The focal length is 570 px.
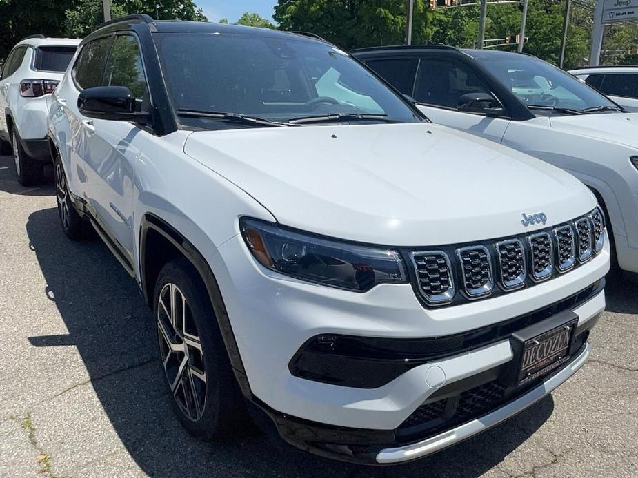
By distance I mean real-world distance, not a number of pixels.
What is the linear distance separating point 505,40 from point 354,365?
144ft

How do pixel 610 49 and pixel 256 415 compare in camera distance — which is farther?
pixel 610 49

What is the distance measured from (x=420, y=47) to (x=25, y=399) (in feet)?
15.9

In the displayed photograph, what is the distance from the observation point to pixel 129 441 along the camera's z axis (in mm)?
2490

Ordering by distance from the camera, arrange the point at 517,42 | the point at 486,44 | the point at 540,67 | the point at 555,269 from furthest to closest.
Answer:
the point at 486,44
the point at 517,42
the point at 540,67
the point at 555,269

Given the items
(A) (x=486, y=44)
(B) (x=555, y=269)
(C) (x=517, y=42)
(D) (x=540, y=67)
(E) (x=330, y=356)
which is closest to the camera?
(E) (x=330, y=356)

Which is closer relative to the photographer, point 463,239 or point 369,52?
point 463,239

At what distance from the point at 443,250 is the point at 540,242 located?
508 millimetres

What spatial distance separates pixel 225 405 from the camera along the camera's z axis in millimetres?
2172

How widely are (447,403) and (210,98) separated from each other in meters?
1.85

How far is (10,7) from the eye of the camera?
18.1 metres

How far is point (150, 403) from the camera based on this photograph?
278 centimetres

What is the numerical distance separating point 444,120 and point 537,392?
3551mm

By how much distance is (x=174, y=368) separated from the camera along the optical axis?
8.57 feet

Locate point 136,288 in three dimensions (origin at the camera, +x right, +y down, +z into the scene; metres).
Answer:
(-1.35, 0.36, 4.18)

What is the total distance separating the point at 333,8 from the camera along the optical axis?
37719mm

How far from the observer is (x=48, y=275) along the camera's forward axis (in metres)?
4.41

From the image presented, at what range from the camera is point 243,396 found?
2121 mm

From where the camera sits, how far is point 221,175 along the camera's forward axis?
2.18 m

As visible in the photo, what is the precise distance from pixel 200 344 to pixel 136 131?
1.26 metres

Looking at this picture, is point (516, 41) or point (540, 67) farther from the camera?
point (516, 41)

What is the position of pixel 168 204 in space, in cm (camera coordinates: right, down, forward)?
(-62, -14, 235)

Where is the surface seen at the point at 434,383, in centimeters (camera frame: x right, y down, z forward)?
(37, 46, 181)
